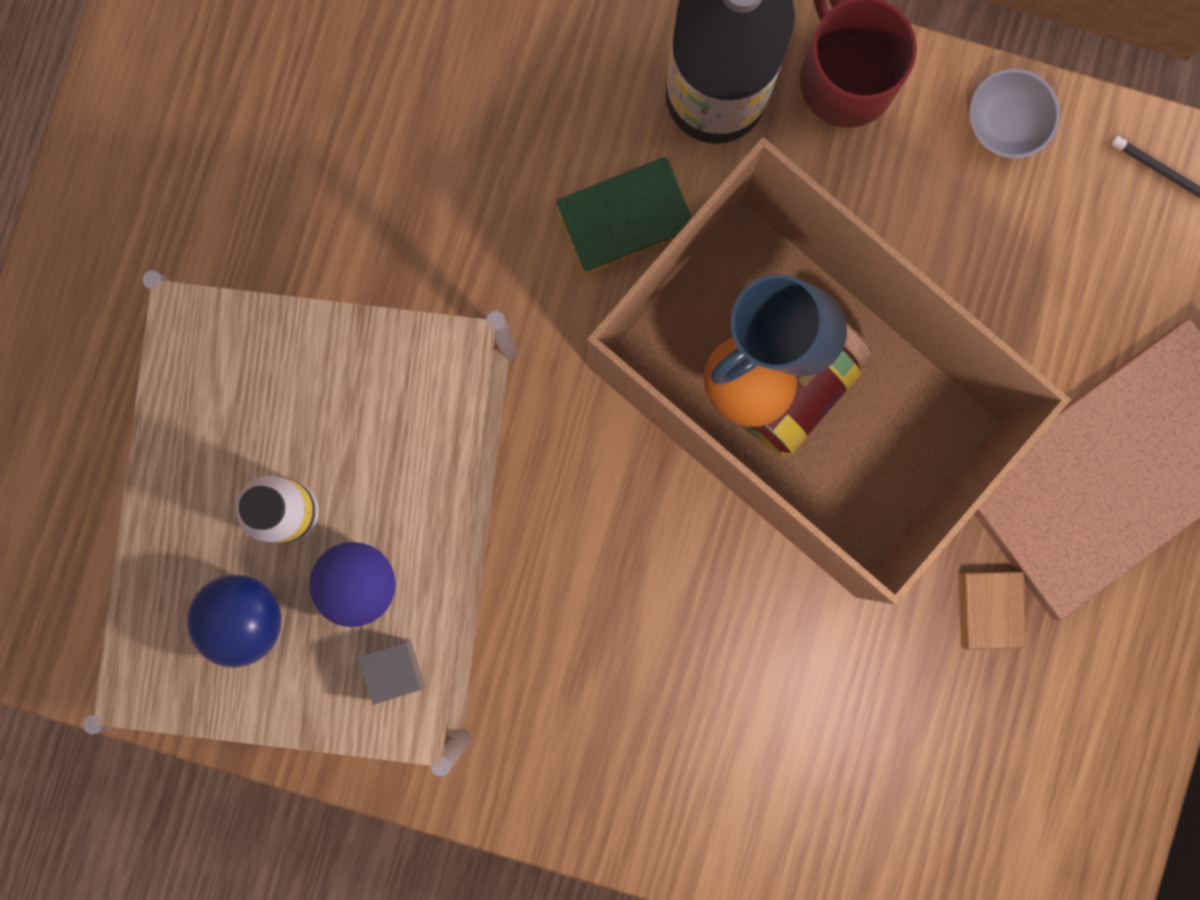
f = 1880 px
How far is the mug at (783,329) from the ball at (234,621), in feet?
I'd say 1.6 ft.
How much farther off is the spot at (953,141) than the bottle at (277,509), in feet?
It's 1.1 ft deeper.
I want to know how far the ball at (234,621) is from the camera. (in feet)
I'd estimate 4.3 ft.
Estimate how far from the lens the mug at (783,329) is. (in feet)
Its depth is about 4.8 ft.
